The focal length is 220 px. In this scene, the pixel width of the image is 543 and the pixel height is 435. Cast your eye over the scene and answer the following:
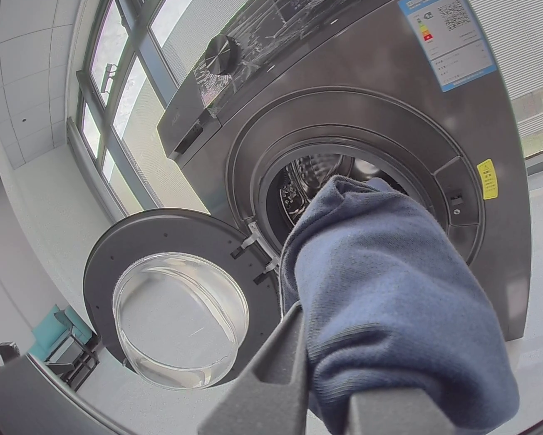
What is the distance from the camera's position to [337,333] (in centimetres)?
5.8

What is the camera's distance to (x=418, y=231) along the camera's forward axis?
0.247 ft

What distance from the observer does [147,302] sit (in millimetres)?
414

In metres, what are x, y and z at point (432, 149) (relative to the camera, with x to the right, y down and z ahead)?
(0.188, -0.077, 0.200)

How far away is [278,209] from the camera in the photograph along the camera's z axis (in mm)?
472

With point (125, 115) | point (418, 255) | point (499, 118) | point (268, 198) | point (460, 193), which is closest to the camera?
point (418, 255)

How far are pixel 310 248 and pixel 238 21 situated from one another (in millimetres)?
317

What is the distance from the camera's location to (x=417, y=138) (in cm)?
20.4

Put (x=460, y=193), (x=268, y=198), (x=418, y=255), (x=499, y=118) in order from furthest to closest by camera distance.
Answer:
(x=268, y=198) > (x=460, y=193) > (x=499, y=118) > (x=418, y=255)

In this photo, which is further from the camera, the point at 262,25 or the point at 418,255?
the point at 262,25

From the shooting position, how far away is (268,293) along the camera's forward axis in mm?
481

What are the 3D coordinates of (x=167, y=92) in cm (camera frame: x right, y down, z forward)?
(-76.2, -83.1, 132.0)

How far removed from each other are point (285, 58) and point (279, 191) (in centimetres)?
26.8

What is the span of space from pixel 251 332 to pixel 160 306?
20.7cm

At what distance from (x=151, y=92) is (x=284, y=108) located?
5.755 feet

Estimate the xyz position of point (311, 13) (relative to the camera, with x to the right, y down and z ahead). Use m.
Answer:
(0.033, -0.222, 0.172)

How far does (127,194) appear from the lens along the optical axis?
2.582 metres

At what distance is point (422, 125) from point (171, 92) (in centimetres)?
163.1

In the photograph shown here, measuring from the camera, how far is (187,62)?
4.018 feet

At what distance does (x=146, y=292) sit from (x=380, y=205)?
0.469 m

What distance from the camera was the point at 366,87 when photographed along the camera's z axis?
0.199 metres

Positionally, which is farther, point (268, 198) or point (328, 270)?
point (268, 198)
